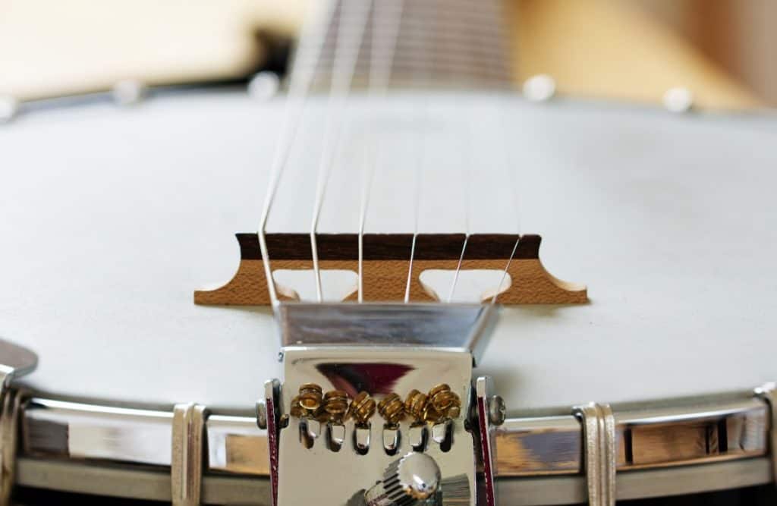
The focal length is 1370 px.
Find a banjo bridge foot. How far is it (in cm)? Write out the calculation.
Pixel: (396, 267)
Opposite edges: (194, 292), (586, 289)
Apparent size = sqrt((586 - 194)**2 + (292 - 289)**2) = 392 px
Actual size ~ 8.2 cm
Distance = focal length * actual size / apparent size = 1370 * 8.2 / 392 = 28.7 cm
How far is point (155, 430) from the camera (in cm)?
25.5
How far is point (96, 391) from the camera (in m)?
0.26
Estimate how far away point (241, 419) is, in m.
0.26
